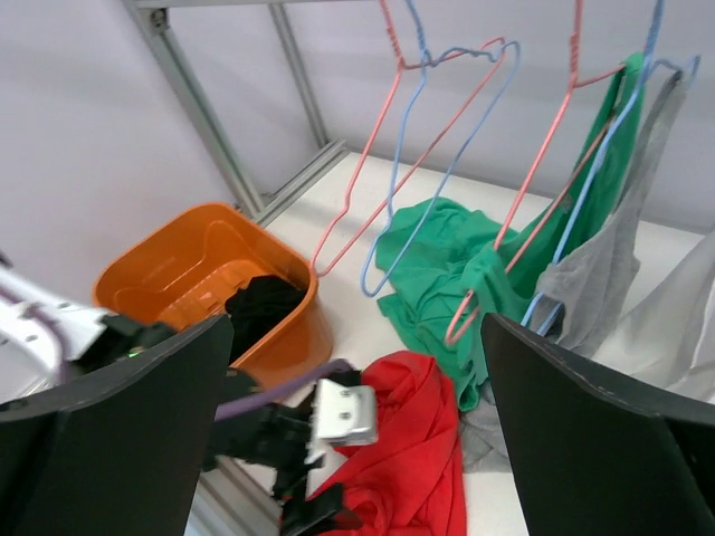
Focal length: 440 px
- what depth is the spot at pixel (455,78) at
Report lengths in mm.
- 819mm.
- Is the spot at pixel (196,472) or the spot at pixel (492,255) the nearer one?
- The spot at pixel (196,472).
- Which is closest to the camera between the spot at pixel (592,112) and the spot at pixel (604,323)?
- The spot at pixel (604,323).
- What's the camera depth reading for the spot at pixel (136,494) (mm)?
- 88mm.
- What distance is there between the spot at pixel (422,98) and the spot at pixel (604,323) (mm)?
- 589mm.
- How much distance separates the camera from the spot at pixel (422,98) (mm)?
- 899mm.
